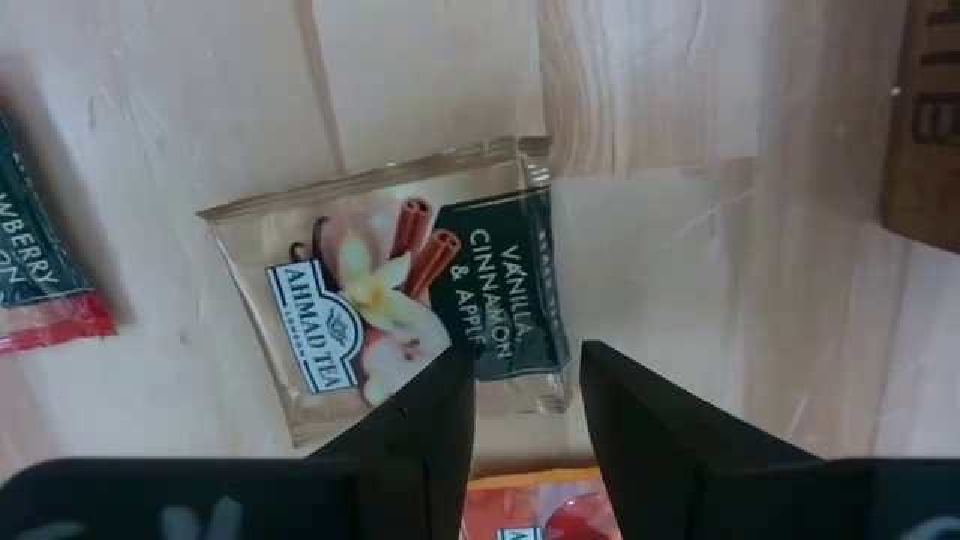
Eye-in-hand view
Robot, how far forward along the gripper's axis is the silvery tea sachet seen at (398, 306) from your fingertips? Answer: Roughly 0.5 cm ahead of the tips.
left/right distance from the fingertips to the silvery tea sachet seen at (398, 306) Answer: 3.0 cm left or so.
